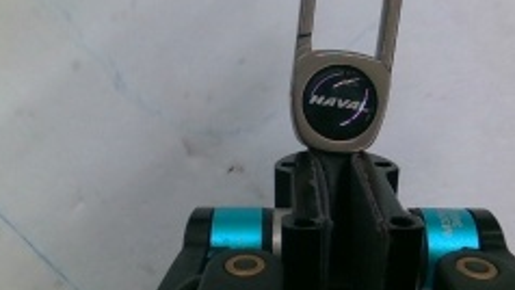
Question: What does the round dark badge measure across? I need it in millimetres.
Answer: 14

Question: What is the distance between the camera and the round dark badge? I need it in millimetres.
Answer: 92

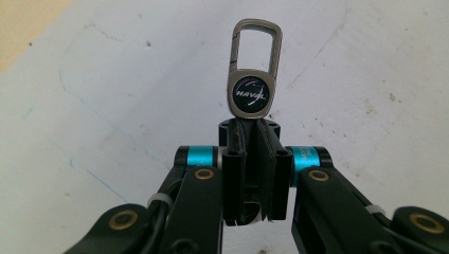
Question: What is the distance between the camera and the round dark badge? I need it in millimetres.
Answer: 116

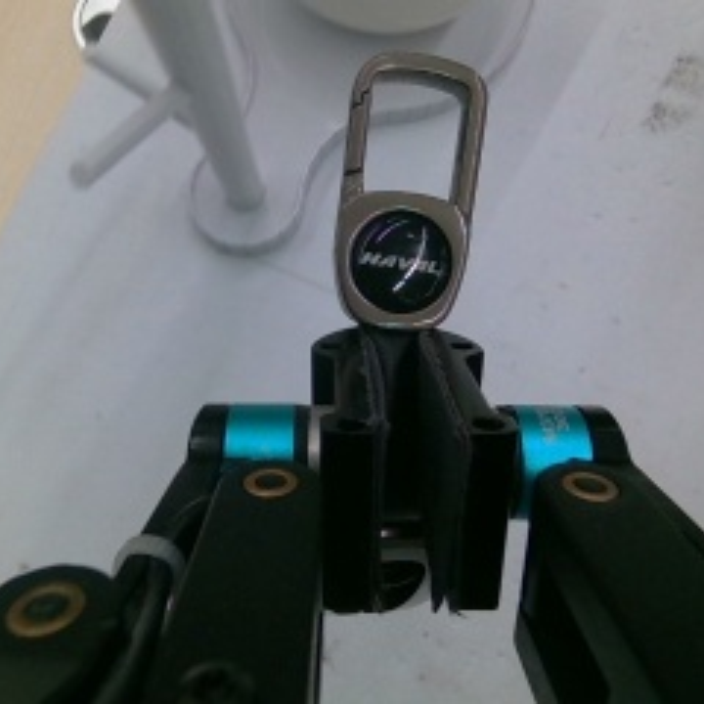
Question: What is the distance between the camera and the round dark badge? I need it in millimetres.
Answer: 116

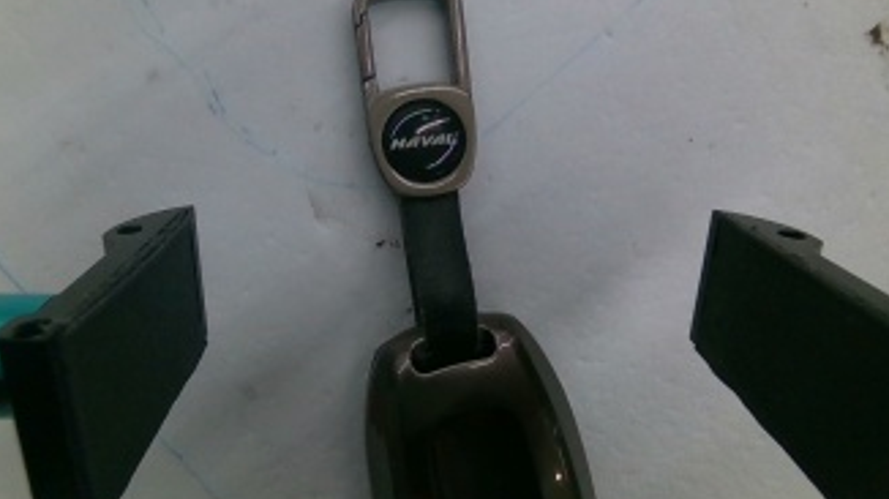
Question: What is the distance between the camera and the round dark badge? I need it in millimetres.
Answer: 112

